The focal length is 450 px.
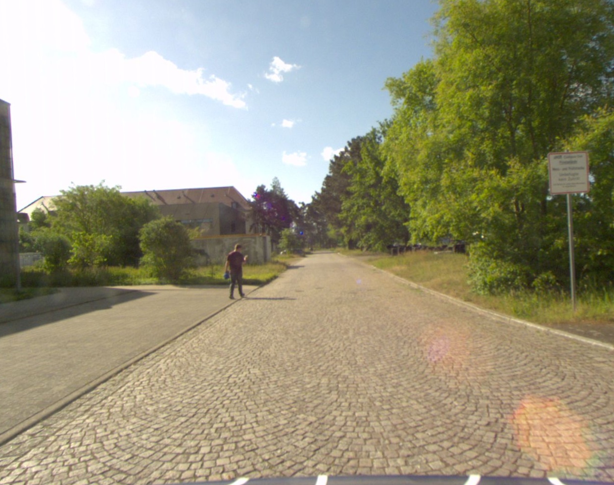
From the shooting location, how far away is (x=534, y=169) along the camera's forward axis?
32.8 feet

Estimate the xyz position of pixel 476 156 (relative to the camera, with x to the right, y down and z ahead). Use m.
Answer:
(4.61, -2.30, 12.05)

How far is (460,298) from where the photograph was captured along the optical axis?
1195 cm

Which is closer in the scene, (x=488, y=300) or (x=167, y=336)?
(x=167, y=336)

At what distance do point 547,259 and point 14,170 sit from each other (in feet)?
92.1

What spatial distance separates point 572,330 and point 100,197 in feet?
108

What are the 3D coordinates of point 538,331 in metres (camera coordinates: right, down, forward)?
(3.99, 1.54, 7.55)

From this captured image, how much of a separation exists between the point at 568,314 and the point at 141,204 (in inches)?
1330

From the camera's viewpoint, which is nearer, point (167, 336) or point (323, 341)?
point (323, 341)

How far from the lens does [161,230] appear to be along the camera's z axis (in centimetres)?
2105

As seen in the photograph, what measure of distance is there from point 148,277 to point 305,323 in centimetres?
1591

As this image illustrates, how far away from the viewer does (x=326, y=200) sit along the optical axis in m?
60.4

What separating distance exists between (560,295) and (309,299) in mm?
7134

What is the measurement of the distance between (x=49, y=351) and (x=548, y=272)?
10664 millimetres

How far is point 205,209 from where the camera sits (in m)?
80.1

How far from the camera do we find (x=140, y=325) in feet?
34.4

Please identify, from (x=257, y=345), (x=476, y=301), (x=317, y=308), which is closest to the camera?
(x=257, y=345)

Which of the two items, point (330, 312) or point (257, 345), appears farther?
point (330, 312)

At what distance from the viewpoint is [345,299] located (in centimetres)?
1403

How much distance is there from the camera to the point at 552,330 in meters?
7.47

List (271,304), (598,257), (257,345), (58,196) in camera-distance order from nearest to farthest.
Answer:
(257,345), (598,257), (271,304), (58,196)

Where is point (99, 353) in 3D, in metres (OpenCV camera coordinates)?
(-3.52, 1.90, 7.80)

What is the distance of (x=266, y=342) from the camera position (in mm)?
8061
